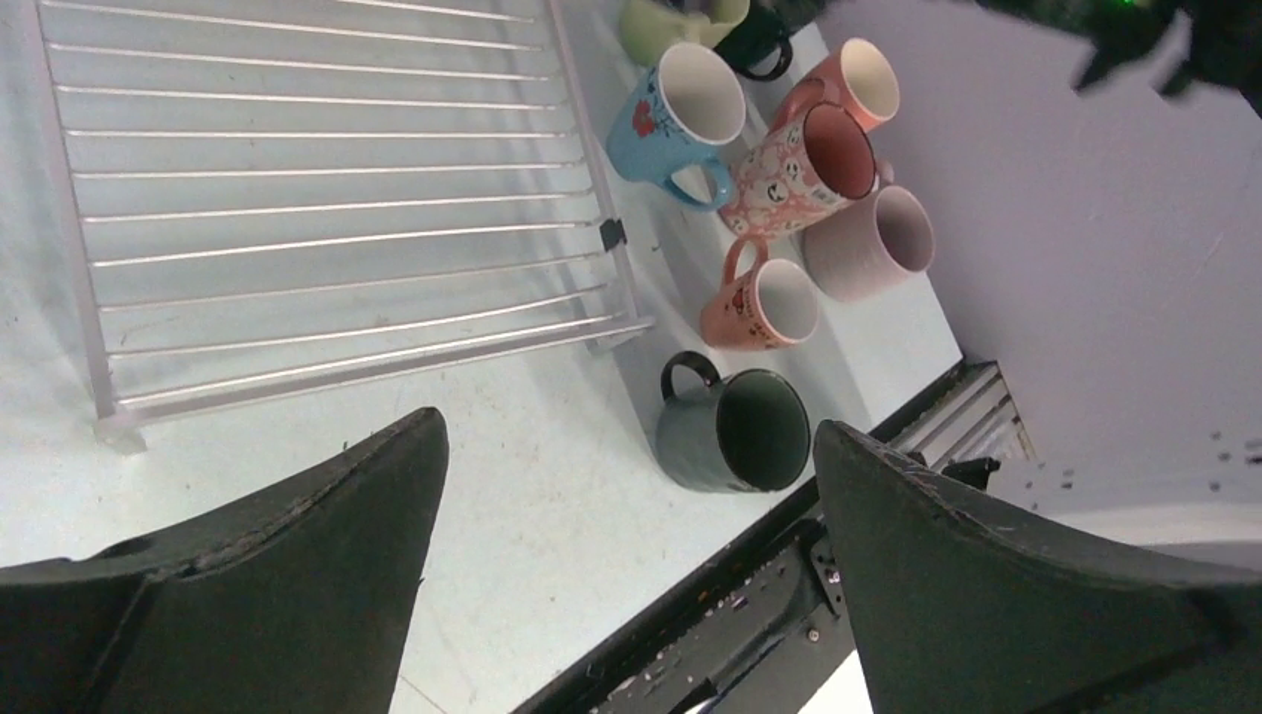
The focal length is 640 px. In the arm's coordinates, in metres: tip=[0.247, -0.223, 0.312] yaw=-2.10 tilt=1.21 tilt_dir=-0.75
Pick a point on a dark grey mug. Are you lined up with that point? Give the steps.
Dark grey mug: pixel (755, 460)
Where the gripper would land if it went straight down: (385, 497)
Offset right in the picture ≈ 0.267 m
Offset up in the picture ≈ 0.033 m
Picture right, in the arm's axes = (cos(yaw), sin(yaw)) = (cos(-2.10), sin(-2.10)) = (-0.505, -0.863)
Picture up, in the arm's axes = (-sin(yaw), cos(yaw)) = (0.863, -0.505)
Move = offset right · picture right + offset up · picture up = 0.267 · (-0.505, -0.863) + 0.033 · (0.863, -0.505) = (-0.106, -0.247) m
Target = tip + move = (0.247, -0.223) + (-0.106, -0.247) = (0.141, -0.470) m
Length of the move = √((-0.106)² + (-0.247)²) = 0.269 m
Lined up (within 0.02 m)? 0.269 ≥ 0.02, so no
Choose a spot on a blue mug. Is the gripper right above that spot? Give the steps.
Blue mug: pixel (707, 107)
Where the gripper would land if it went straight down: (385, 497)
Offset right in the picture ≈ 0.206 m
Offset up in the picture ≈ 0.313 m
Picture right, in the arm's axes = (cos(yaw), sin(yaw)) = (cos(-2.10), sin(-2.10)) = (-0.505, -0.863)
Picture up, in the arm's axes = (-sin(yaw), cos(yaw)) = (0.863, -0.505)
Move = offset right · picture right + offset up · picture up = 0.206 · (-0.505, -0.863) + 0.313 · (0.863, -0.505) = (0.166, -0.336) m
Target = tip + move = (0.247, -0.223) + (0.166, -0.336) = (0.413, -0.559) m
Length of the move = √(0.166² + (-0.336)²) = 0.375 m
Lined up (within 0.02 m)? 0.375 ≥ 0.02, so no
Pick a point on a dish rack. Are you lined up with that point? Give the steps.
Dish rack: pixel (335, 201)
Where the gripper would land if it went straight down: (385, 497)
Offset right in the picture ≈ -0.051 m
Offset up in the picture ≈ 0.192 m
Picture right, in the arm's axes = (cos(yaw), sin(yaw)) = (cos(-2.10), sin(-2.10)) = (-0.505, -0.863)
Picture up, in the arm's axes = (-sin(yaw), cos(yaw)) = (0.863, -0.505)
Move = offset right · picture right + offset up · picture up = -0.051 · (-0.505, -0.863) + 0.192 · (0.863, -0.505) = (0.191, -0.053) m
Target = tip + move = (0.247, -0.223) + (0.191, -0.053) = (0.438, -0.276) m
Length of the move = √(0.191² + (-0.053)²) = 0.198 m
Lined up (within 0.02 m)? 0.198 ≥ 0.02, so no
